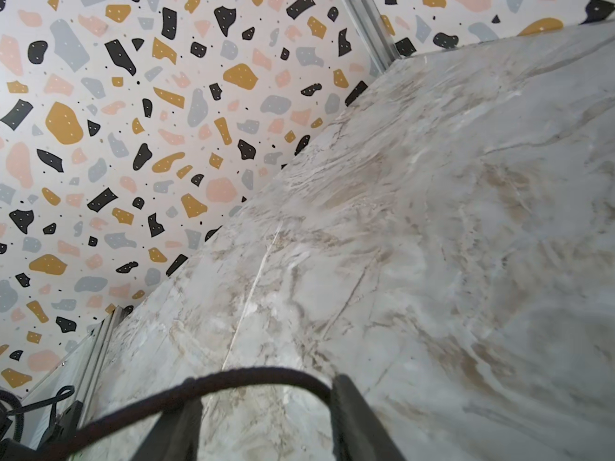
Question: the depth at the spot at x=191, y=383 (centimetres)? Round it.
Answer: about 9 centimetres

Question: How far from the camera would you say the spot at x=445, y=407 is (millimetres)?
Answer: about 187 millimetres

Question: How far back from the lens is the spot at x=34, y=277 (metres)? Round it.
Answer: about 0.54 metres

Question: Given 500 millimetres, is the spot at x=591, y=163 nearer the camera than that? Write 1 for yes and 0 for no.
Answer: 1

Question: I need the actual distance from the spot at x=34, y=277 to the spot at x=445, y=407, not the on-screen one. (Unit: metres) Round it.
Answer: about 0.70 metres

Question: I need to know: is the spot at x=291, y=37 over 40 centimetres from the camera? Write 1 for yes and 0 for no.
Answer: 1

